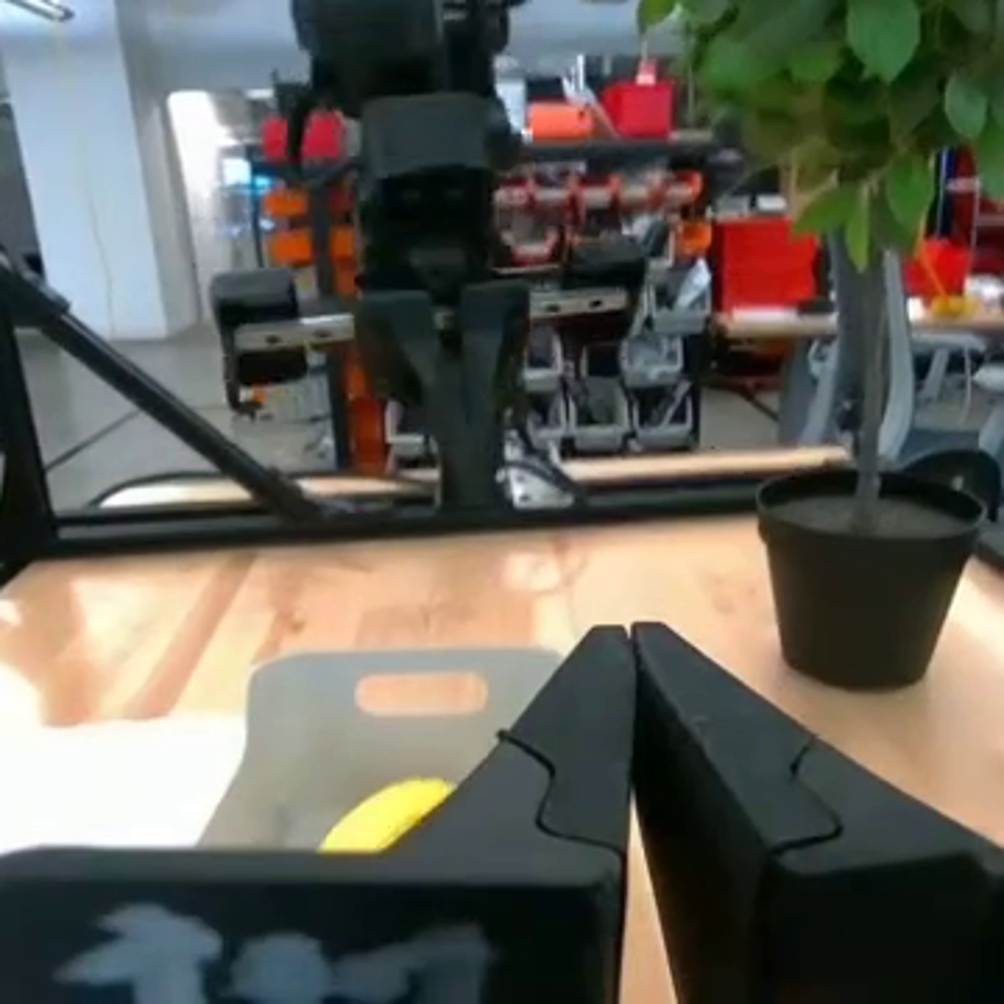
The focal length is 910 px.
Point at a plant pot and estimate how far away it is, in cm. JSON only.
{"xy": [863, 581], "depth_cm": 45.7}
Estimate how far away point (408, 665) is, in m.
0.383
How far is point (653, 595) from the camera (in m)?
0.616
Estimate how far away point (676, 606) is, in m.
0.600
